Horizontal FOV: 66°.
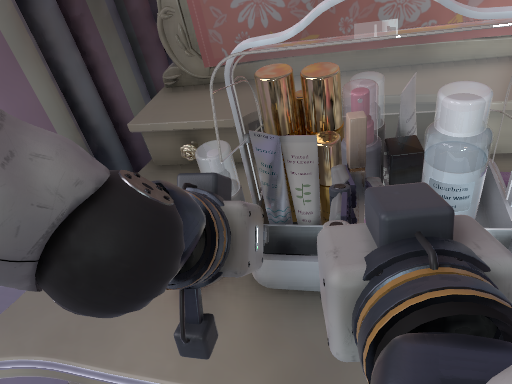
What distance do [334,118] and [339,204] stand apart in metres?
0.169

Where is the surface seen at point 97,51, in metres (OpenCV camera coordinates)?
(-0.284, -0.252, 0.702)

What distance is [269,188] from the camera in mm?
402

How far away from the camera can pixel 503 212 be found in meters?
0.387

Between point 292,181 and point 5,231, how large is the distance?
0.929 ft

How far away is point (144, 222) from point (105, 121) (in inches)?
24.02

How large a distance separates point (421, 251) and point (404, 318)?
0.105ft

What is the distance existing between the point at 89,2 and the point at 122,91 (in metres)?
0.159

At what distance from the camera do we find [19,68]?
0.544 meters

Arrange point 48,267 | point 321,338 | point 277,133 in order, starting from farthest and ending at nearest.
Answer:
point 277,133
point 321,338
point 48,267

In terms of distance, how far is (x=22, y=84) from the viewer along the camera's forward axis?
1.820 feet

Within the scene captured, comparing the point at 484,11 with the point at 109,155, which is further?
the point at 109,155

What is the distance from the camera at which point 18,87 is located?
0.554 meters

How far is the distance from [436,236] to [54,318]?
16.64 inches

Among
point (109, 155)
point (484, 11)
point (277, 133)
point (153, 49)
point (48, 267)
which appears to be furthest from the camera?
point (153, 49)

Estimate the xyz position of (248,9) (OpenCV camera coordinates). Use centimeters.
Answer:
(-1.1, -26.3, 56.5)

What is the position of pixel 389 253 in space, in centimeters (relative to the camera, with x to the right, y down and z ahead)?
(5.7, 2.6, 16.7)

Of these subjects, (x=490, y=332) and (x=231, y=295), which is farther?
(x=231, y=295)

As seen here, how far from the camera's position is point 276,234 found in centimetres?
42.8

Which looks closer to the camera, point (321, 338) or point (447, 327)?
point (447, 327)

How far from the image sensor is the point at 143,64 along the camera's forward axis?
820mm

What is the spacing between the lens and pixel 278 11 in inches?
21.97

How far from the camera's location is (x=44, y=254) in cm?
15.8
